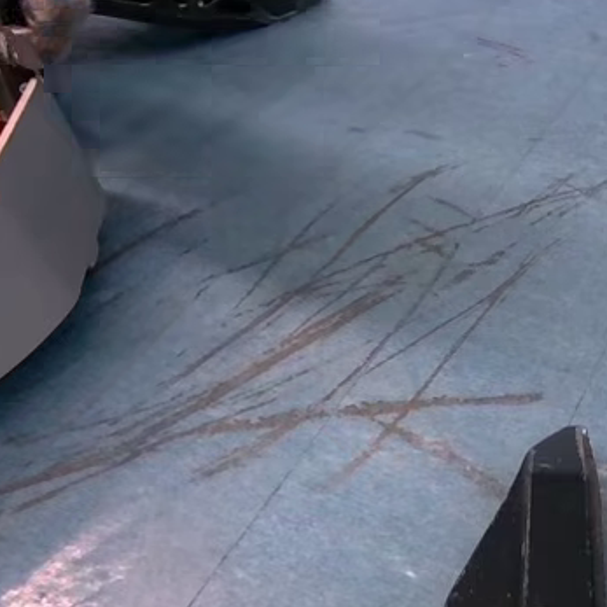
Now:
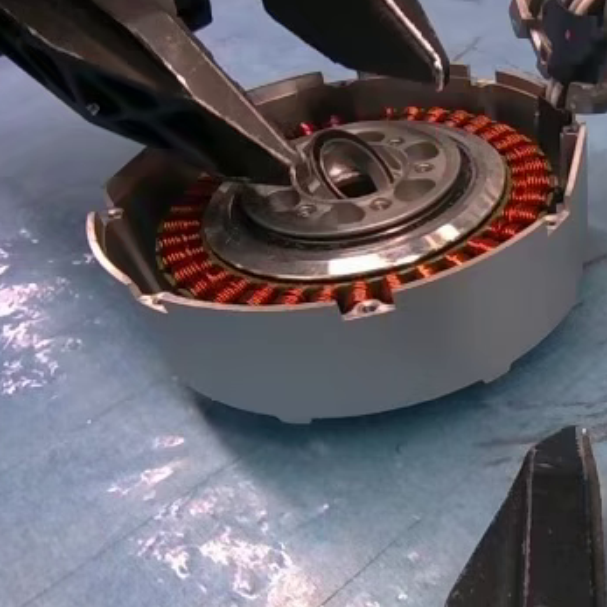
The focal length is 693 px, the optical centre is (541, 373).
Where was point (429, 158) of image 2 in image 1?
out of view
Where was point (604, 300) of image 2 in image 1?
[145, 288]
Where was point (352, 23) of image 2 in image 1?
out of view
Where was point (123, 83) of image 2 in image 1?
out of view
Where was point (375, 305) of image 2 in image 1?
out of view
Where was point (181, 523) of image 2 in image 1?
out of view
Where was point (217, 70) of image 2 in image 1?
out of view
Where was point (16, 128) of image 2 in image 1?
out of view
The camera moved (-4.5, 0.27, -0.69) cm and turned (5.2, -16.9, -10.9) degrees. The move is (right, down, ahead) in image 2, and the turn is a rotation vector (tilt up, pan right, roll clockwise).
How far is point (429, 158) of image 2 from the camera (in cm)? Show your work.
In image 1: out of view, so can't triangulate
Depth by eye ~ 14.4 cm
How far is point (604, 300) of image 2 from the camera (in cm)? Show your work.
In image 1: (145, 288)
Lens distortion: too large to triangulate
Depth by eye ~ 15.4 cm
